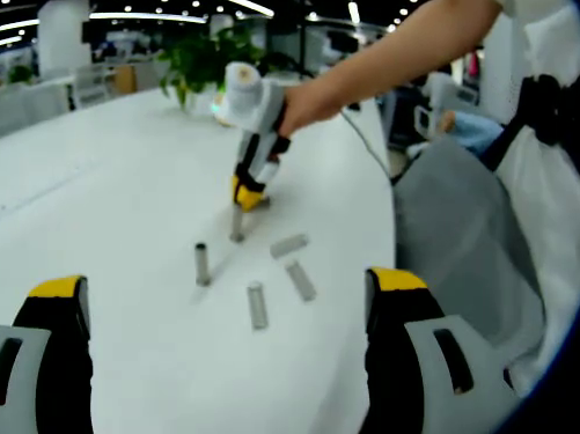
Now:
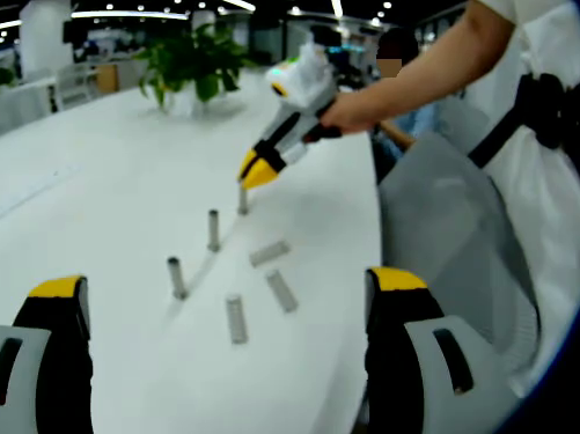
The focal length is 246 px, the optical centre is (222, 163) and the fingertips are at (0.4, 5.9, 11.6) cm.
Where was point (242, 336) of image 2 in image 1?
[263, 322]
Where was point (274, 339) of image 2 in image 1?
[293, 326]
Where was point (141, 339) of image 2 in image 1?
[162, 325]
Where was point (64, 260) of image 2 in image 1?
[80, 253]
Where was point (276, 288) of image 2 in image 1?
[295, 278]
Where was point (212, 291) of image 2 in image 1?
[234, 279]
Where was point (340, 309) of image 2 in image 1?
[354, 299]
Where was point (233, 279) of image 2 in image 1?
[254, 268]
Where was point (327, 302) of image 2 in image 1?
[343, 292]
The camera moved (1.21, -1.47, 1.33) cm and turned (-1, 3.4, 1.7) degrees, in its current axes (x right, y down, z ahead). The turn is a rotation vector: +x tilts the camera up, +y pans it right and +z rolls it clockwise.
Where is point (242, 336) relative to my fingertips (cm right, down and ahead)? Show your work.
In image 1: (263, 322)
Lens distortion: too large to triangulate
Depth by eye ~ 18.8 cm
Right of the camera ~ 1.9 cm
Down from the camera ~ 16.2 cm
Offset = (right, down, depth) - fingertips = (1.9, 16.2, 18.8) - (0.4, 5.9, 11.6) = (1.5, 10.3, 7.2) cm
Is that point where the fingertips would close? no
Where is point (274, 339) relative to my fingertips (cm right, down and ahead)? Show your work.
In image 1: (293, 326)
Lens distortion: too large to triangulate
Depth by eye ~ 18.3 cm
Right of the camera ~ 4.9 cm
Down from the camera ~ 16.5 cm
Offset = (right, down, depth) - fingertips = (4.9, 16.5, 18.3) - (0.4, 5.9, 11.6) = (4.5, 10.6, 6.7) cm
Is that point where the fingertips would close? no
